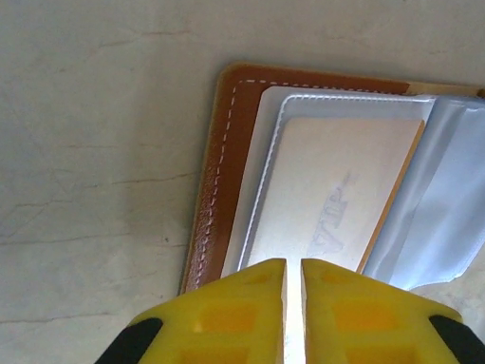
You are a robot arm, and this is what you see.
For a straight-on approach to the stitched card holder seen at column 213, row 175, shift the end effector 0.020 m to the left and 0.023 m up.
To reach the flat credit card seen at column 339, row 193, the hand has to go right.
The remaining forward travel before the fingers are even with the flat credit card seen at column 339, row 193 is 0.028 m.
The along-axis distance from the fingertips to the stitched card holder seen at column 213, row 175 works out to 0.011 m.
